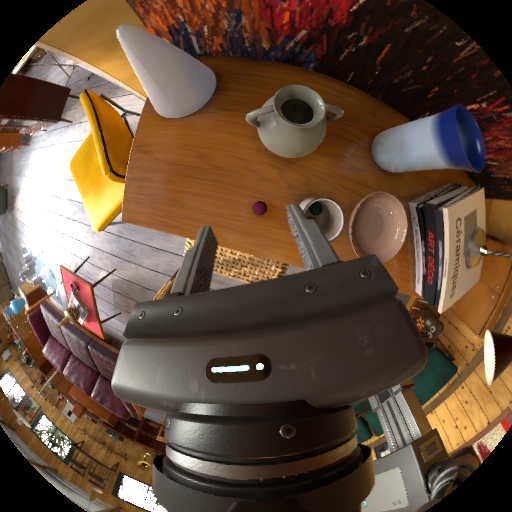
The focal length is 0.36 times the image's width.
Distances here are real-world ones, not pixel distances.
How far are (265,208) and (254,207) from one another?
24 mm

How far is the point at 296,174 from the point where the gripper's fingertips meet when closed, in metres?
0.284

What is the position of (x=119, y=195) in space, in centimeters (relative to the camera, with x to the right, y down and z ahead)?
(-68.4, -30.3, 71.5)

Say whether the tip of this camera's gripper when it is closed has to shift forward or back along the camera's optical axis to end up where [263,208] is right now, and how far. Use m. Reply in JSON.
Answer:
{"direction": "forward", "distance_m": 0.237}

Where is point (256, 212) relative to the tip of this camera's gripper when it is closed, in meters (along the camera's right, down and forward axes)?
(0.006, -0.068, 0.241)

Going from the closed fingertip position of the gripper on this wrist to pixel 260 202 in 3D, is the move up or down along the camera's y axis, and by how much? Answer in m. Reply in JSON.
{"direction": "up", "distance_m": 0.090}

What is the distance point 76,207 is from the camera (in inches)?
45.47

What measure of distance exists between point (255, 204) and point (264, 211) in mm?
25

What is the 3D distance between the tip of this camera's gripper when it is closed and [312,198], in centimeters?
26.1

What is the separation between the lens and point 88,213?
0.745m

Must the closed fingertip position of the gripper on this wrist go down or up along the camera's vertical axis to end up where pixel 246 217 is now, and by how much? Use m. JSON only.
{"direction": "up", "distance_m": 0.061}

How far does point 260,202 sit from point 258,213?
0.080 ft

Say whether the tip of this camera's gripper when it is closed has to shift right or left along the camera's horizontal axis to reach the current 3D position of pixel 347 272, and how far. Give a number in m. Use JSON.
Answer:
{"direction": "right", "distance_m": 0.037}

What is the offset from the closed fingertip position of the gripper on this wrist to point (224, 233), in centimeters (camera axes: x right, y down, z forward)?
(-6.8, -2.7, 27.2)

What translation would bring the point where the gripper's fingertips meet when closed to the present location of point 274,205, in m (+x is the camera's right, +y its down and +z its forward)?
(0.045, -0.086, 0.246)

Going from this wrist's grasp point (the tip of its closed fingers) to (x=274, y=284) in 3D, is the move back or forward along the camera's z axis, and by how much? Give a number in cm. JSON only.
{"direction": "back", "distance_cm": 8.5}

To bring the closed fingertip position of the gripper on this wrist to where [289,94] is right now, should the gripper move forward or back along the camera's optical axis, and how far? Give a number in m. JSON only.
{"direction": "forward", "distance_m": 0.044}

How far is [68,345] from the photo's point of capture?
132.3 centimetres

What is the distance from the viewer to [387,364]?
0.106 ft

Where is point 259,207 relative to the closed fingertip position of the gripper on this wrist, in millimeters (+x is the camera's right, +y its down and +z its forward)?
(12, -78, 235)
